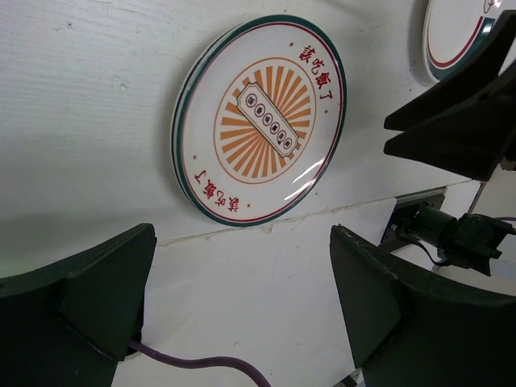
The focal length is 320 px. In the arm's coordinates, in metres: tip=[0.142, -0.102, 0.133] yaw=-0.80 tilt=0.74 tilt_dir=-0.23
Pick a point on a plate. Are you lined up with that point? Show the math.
Plate: at (260, 112)
Going straight down, the gripper lands at: (144, 155)
Gap right in the picture: about 0.103 m
Gap up in the picture: about 0.017 m
Picture right, in the arm's axes = (cos(yaw), sin(yaw)) = (cos(-0.80), sin(-0.80)) = (0.697, -0.717)
Picture up, in the arm's axes = (-sin(yaw), cos(yaw)) = (0.717, 0.697)
Move = gap right * picture right + gap up * picture up = 0.103 * (0.697, -0.717) + 0.017 * (0.717, 0.697) = (0.084, -0.062) m
New position = tip + move = (0.142, -0.102) + (0.084, -0.062) = (0.226, -0.164) m
Distance to move = sqrt(0.084^2 + (-0.062)^2) = 0.104 m
Lined up (within 0.02 m)? 0.104 >= 0.02, so no
